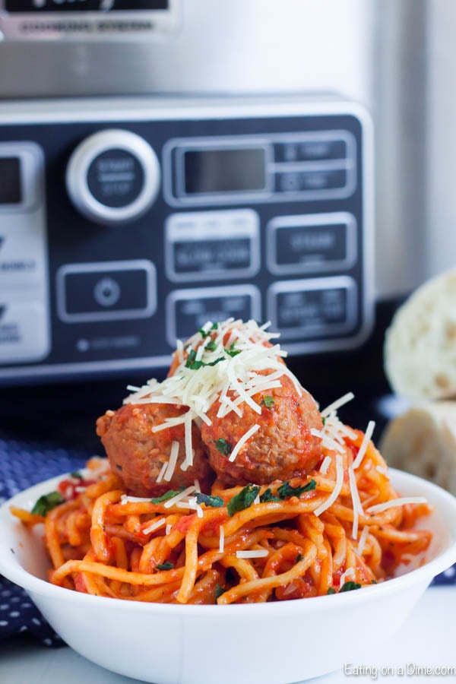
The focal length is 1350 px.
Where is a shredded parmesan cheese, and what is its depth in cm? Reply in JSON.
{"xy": [355, 501], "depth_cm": 44.6}
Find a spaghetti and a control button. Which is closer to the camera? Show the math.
Spaghetti: pixel (234, 522), depth ≈ 42.7 cm
Control button: pixel (106, 291), depth ≈ 59.3 cm
Compare the depths: 42.7 < 59.3
Closer to the camera: spaghetti
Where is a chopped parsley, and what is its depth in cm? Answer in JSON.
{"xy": [286, 492], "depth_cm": 43.5}
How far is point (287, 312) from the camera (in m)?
0.61
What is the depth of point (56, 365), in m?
0.60
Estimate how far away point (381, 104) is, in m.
0.63
